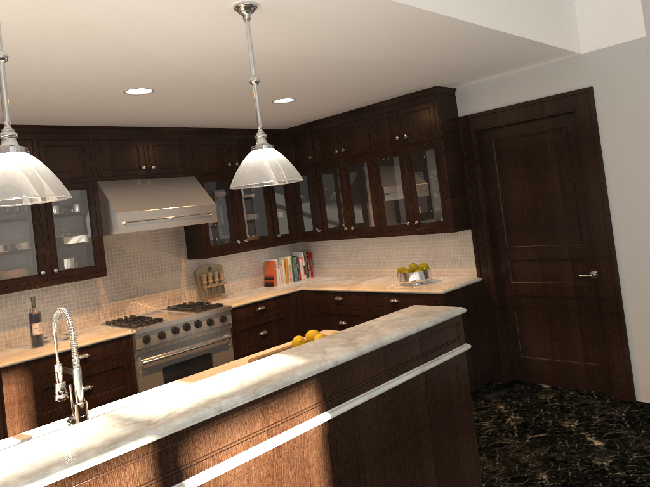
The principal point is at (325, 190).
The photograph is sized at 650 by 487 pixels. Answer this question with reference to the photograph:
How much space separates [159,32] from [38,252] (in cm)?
248

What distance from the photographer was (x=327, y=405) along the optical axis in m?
2.14

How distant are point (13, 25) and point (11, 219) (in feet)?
7.56

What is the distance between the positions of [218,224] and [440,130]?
90.1 inches

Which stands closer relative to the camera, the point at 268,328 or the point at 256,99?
the point at 256,99

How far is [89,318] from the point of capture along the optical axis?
478 cm

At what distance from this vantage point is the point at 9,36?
2.45m

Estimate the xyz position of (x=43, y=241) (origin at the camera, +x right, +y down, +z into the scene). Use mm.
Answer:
(-2165, 395, 4311)

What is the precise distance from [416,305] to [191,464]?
160 cm

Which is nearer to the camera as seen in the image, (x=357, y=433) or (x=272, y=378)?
(x=272, y=378)

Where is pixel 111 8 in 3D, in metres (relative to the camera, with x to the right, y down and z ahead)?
(-0.87, -0.74, 2.28)

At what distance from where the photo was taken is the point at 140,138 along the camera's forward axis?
16.3 ft

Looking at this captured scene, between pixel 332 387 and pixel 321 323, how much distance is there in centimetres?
338

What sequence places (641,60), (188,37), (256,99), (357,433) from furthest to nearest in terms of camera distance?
(641,60) → (188,37) → (256,99) → (357,433)

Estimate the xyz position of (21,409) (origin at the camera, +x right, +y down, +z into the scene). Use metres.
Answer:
(-2.06, 1.49, 3.81)

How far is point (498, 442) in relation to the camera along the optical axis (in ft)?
12.1

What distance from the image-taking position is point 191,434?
5.68 ft

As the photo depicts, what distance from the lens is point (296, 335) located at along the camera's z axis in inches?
219

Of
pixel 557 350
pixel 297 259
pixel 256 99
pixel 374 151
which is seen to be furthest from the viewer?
pixel 297 259

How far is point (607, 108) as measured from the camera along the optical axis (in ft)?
13.5

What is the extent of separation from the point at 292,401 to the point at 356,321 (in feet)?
10.6

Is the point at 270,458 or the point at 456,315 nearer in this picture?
the point at 270,458

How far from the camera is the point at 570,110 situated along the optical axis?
4290 mm
